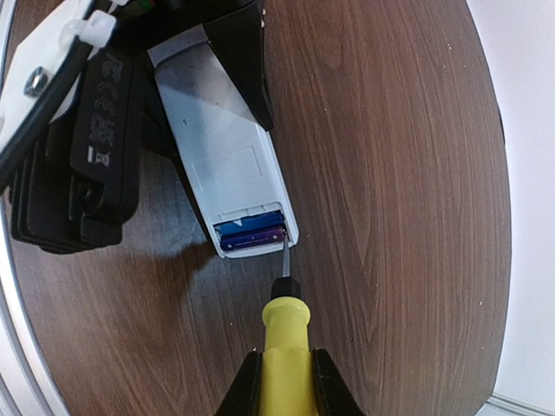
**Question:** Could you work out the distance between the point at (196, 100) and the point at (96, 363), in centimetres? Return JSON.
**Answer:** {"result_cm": 18}

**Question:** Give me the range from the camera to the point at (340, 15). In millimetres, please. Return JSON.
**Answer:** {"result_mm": 252}

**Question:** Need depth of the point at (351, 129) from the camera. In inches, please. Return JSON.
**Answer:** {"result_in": 10}

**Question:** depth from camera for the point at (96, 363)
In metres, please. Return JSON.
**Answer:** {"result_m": 0.15}

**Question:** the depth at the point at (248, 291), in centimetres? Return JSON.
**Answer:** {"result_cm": 21}

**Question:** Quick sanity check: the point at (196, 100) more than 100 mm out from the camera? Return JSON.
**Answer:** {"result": true}

